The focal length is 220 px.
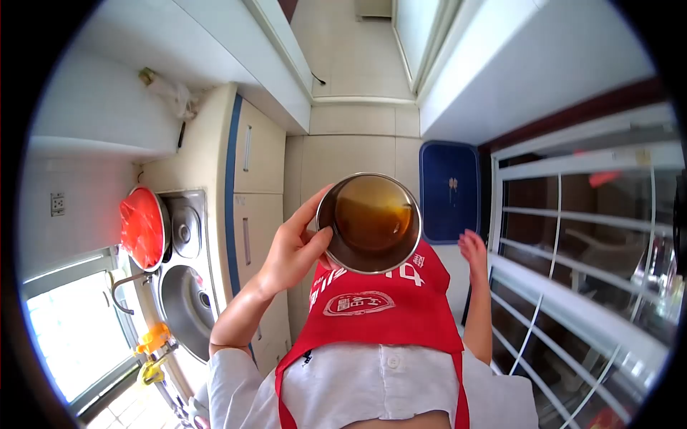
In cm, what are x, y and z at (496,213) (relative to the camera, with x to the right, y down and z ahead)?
(94.9, -8.2, 126.8)

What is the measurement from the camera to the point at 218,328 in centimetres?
27.8

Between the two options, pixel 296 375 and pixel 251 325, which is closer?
pixel 296 375

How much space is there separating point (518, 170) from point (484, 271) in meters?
1.288

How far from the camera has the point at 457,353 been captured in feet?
0.630

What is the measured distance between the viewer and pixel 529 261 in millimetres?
1101

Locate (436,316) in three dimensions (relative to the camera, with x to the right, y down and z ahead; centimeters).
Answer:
(10.6, 11.9, 25.9)

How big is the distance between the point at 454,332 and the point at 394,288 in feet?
0.547

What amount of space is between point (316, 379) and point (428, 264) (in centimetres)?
42.5

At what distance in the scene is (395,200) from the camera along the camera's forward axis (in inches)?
12.19

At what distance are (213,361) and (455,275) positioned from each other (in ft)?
4.172

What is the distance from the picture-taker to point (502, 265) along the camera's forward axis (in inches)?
47.04

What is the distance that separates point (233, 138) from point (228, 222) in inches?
12.31

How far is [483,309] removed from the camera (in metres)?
0.413

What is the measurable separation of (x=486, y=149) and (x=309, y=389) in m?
1.618

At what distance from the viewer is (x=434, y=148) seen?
1.314 meters

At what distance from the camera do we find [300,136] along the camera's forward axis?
51.63 inches

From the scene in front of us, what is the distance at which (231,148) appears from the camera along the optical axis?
2.163 feet

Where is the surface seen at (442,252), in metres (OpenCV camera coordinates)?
(0.544, 0.163, 1.299)
